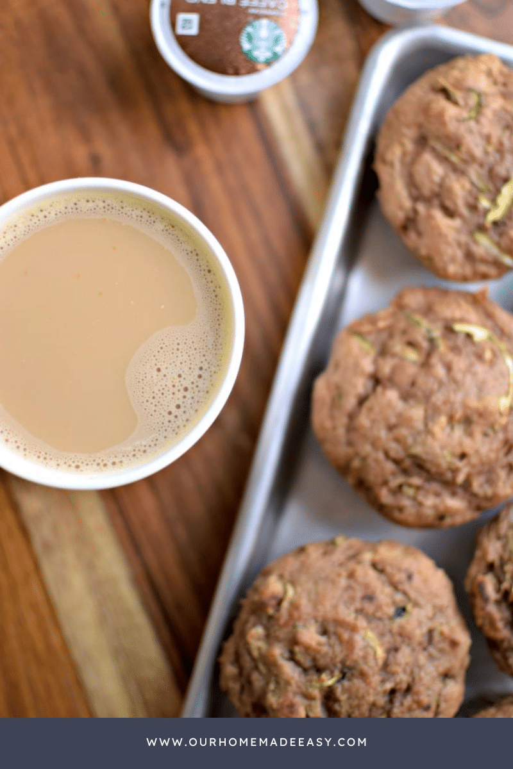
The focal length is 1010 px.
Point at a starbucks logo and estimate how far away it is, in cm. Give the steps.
Position in the image: (263, 41)
Edges: (241, 33), (284, 49)
Size in pixels = sqrt((284 - 241)**2 + (49 - 33)**2) = 46 px
Real size ~ 1.4 cm
Depth = focal length * real size / size in pixels = 1010 * 1.4 / 46 = 30.7 cm
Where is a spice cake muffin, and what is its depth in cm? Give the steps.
Position in the image: (348, 635)
Edges: (224, 646), (466, 628)
Size in pixels = sqrt((466 - 224)**2 + (646 - 628)**2) = 243 px
Real size ~ 7.1 cm
Depth = focal length * real size / size in pixels = 1010 * 7.1 / 243 = 29.5 cm
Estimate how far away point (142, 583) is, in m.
0.33
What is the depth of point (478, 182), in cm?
30.0
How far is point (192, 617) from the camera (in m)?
0.32
